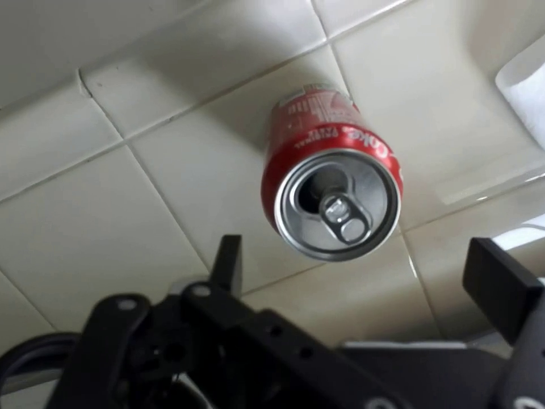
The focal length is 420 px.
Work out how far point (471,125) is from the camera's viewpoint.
Around 0.286 meters.
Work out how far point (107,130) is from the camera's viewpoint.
Around 0.283 meters.
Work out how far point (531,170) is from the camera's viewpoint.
Around 0.301 meters.
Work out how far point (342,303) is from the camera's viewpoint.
Around 0.355 meters.
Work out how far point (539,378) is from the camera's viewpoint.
Around 0.075 meters.
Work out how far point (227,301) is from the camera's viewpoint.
Around 0.110 meters.
